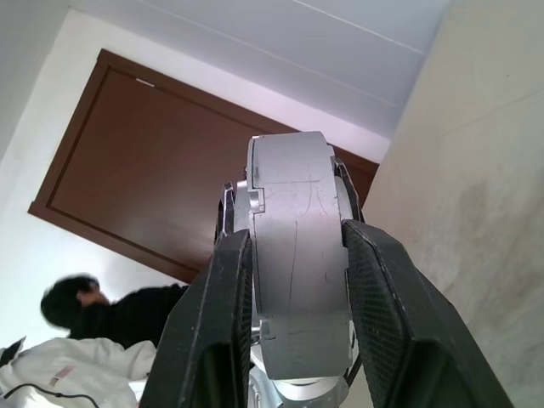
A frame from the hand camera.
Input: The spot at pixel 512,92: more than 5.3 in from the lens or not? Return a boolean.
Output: True
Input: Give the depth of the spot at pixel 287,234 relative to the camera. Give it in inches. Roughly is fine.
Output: Around 4 in.
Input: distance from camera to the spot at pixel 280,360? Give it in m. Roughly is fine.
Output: It's 0.11 m away.
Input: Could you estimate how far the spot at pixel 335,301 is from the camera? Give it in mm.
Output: 99 mm, roughly.
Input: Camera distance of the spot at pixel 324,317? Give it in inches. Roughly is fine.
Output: It's about 4 in away.
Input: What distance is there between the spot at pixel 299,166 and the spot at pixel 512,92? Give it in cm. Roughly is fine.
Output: They're about 32 cm apart.
